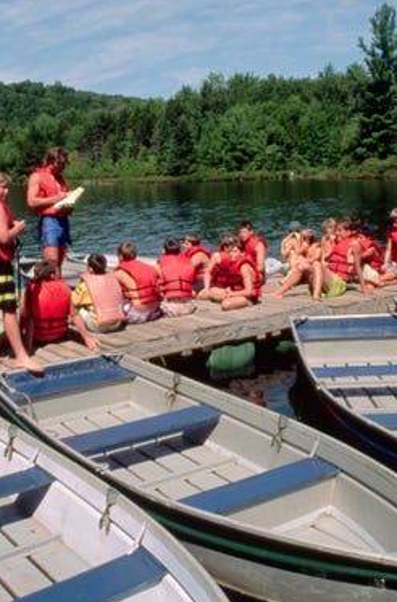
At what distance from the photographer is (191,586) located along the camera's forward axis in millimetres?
3976

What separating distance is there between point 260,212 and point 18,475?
126 ft

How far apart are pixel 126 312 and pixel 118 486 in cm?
473

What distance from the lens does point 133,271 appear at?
10075 millimetres

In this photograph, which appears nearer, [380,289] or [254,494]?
[254,494]

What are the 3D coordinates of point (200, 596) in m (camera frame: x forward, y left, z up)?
(3.89, -0.01, -1.61)

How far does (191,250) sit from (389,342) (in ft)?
13.9

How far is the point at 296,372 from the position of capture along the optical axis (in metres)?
11.2

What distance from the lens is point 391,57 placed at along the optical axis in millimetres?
66982

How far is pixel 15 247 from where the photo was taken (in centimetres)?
748

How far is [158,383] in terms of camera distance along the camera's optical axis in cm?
758

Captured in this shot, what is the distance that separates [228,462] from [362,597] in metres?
2.06

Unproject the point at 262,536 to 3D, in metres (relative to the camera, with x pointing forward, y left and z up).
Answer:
(4.69, -0.42, -1.56)

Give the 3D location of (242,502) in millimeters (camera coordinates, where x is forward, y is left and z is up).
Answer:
(5143, -319, -1468)

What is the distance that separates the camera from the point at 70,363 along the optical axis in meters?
7.97

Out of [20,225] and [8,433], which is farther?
[20,225]

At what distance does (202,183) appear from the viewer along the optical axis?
7514cm

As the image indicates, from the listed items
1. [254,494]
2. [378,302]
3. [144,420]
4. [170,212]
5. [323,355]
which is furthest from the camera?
[170,212]

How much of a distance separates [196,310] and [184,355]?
0.91 meters

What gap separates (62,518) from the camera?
5089mm

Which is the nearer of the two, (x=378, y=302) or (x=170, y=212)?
(x=378, y=302)

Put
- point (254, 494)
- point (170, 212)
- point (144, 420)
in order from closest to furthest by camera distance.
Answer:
point (254, 494) < point (144, 420) < point (170, 212)

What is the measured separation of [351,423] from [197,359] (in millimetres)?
4278
